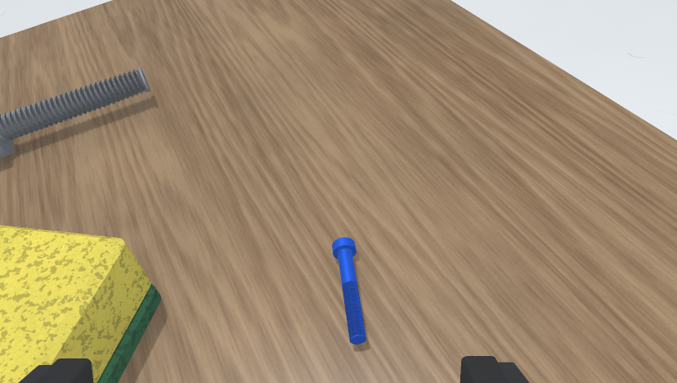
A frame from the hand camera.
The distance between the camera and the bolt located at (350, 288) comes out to thirteen centimetres.
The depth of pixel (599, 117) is seventeen centimetres.
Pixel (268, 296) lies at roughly fourteen centimetres from the camera.
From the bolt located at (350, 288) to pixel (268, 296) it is two centimetres.
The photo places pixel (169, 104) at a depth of twenty-one centimetres.
